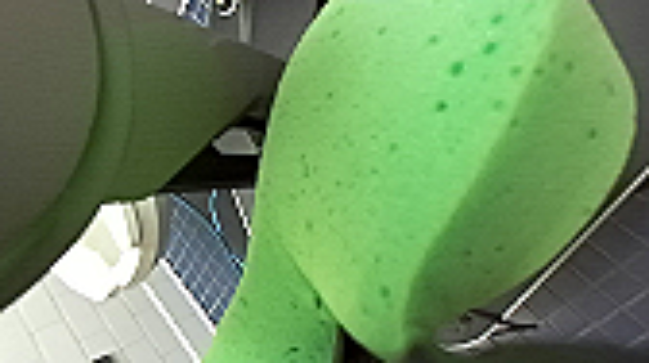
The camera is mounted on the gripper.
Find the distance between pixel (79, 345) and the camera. Around 87.7 centimeters.
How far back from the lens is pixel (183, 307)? 107.3 centimeters from the camera.
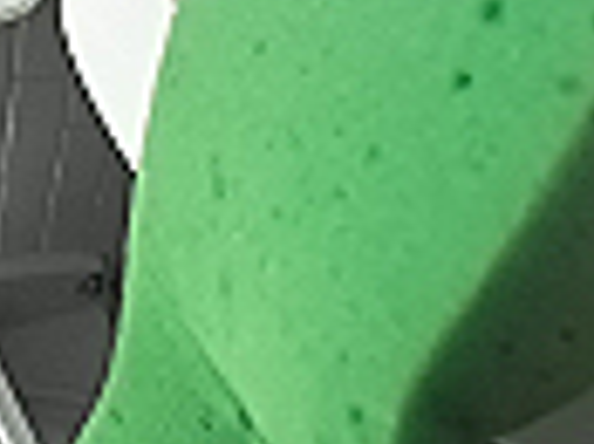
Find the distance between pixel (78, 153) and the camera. Around 84.6 centimeters.
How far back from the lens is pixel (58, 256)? 93.4 centimeters from the camera.
